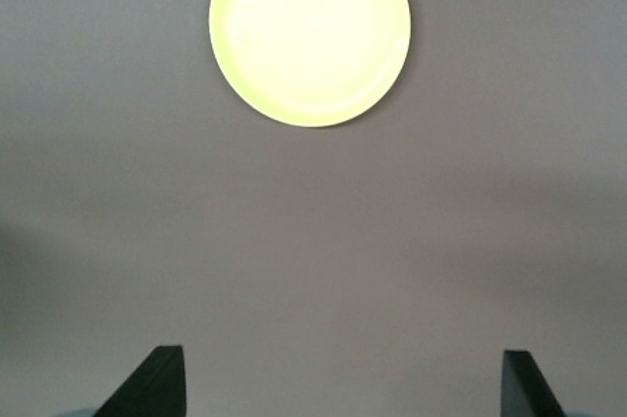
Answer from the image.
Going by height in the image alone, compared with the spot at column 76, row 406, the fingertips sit higher.
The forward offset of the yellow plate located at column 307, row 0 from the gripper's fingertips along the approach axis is 36 centimeters.
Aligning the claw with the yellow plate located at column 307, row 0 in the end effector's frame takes 6 centimeters to the left and 17 centimeters up.
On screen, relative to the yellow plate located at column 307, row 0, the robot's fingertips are lower.
